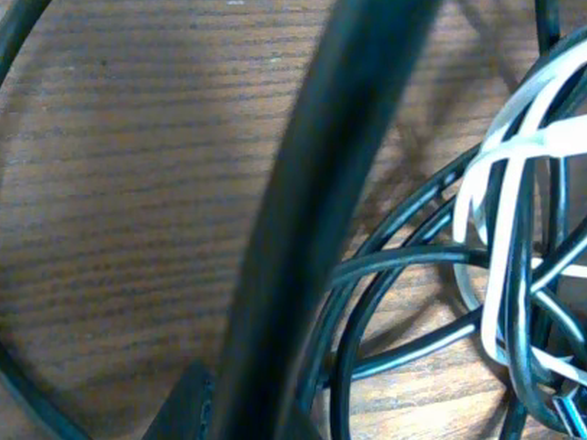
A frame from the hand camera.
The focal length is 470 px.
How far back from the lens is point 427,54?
13.9 centimetres.
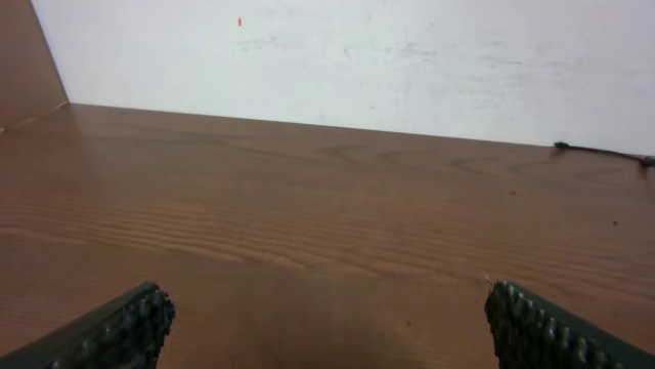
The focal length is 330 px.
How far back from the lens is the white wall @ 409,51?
53.9 centimetres.
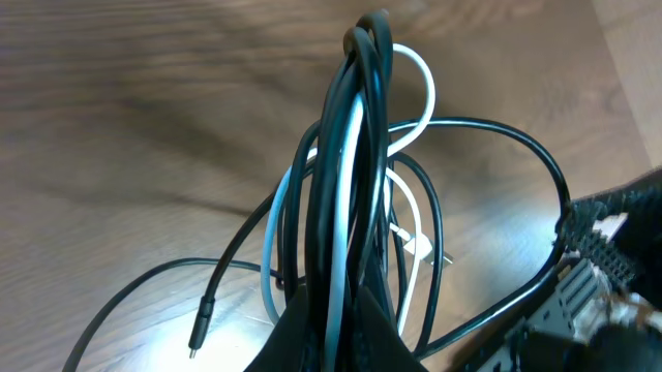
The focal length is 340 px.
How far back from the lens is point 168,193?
28.7 centimetres.
